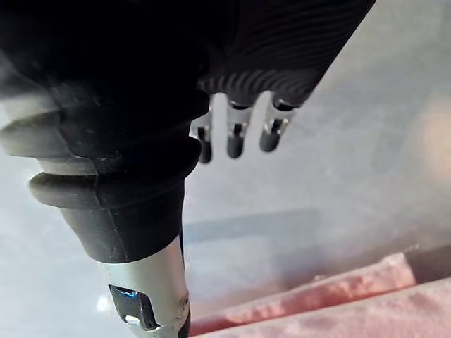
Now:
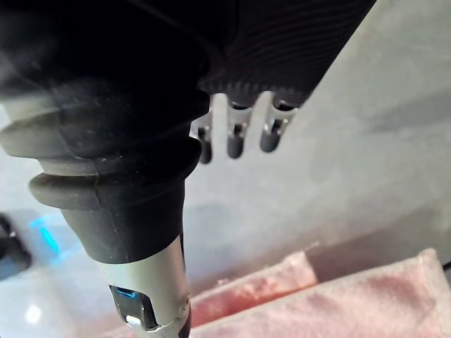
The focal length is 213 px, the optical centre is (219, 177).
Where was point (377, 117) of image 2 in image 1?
out of view
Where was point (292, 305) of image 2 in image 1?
[390, 305]
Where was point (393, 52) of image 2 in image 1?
out of view
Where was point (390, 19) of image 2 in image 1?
out of view
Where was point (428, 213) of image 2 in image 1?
out of view
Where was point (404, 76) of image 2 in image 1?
out of view
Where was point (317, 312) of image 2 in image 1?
[416, 313]
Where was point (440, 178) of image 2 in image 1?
out of view
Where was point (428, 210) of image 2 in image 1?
out of view
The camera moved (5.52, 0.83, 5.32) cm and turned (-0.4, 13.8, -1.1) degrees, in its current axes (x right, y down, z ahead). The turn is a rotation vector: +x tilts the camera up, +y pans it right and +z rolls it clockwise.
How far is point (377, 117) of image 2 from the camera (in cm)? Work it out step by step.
Same point in image 1: out of view, so can't triangulate
Depth by eye ≈ 28.8 cm
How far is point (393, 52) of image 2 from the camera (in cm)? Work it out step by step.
Same point in image 1: out of view, so can't triangulate
Depth by eye ≈ 27.2 cm
